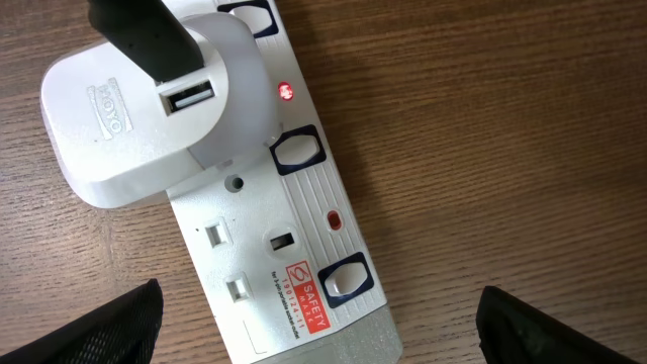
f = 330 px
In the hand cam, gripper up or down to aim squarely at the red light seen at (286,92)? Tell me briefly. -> That's a move up.
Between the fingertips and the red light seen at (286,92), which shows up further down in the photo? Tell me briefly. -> The fingertips are further down in the photo.
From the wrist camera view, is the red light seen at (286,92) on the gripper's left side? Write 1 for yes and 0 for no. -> 1
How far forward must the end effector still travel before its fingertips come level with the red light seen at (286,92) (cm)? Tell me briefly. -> Roughly 5.3 cm.
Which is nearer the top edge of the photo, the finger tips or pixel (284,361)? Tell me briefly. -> The finger tips are closer to the top edge than pixel (284,361).
